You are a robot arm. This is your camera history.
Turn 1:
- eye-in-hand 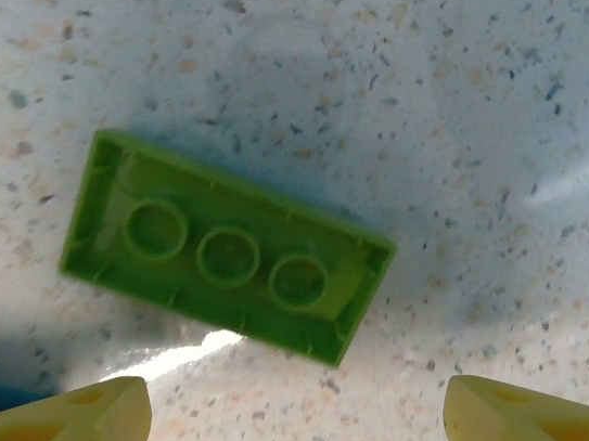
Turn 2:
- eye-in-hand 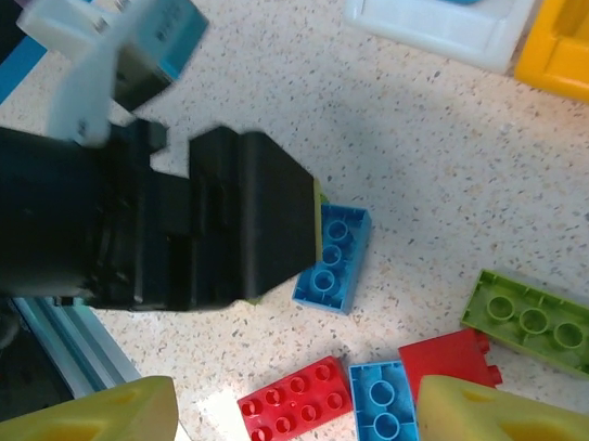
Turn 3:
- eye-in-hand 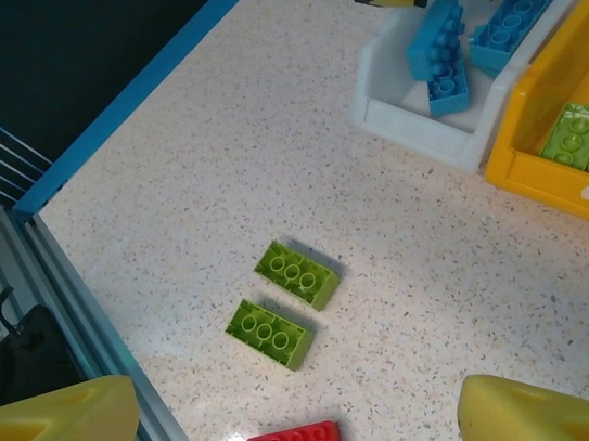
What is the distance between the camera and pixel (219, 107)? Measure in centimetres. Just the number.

50.8

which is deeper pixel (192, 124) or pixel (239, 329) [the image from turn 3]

pixel (192, 124)

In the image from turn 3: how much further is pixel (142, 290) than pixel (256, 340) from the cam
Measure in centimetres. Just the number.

9.3

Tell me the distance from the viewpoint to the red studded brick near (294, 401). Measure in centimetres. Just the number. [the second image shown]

23.4

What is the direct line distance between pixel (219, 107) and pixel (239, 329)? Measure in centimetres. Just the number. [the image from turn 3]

28.5

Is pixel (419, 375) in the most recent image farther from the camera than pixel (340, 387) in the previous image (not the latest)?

yes

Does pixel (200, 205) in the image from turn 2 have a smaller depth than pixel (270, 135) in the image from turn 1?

no

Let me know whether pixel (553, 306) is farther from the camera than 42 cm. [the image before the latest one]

no

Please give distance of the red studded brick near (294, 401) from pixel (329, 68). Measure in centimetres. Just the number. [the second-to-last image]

24.5

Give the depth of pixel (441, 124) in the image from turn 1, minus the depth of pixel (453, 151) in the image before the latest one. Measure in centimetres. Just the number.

-18.2

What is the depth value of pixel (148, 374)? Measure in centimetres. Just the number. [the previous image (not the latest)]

29.0

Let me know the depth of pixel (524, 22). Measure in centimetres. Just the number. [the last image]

32.9

